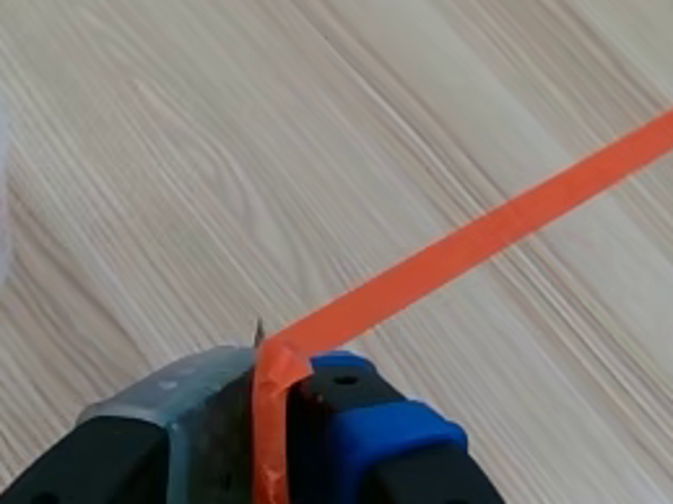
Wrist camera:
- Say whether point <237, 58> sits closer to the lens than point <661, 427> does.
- No
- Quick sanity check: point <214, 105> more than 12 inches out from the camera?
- Yes
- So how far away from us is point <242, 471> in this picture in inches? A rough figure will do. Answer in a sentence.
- In camera coordinates, point <242, 471> has a depth of 5 inches.
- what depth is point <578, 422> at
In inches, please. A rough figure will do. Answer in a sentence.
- The depth at point <578, 422> is 18 inches.
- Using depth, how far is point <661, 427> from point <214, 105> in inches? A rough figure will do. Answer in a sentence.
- distance from point <661, 427> to point <214, 105> is roughly 10 inches
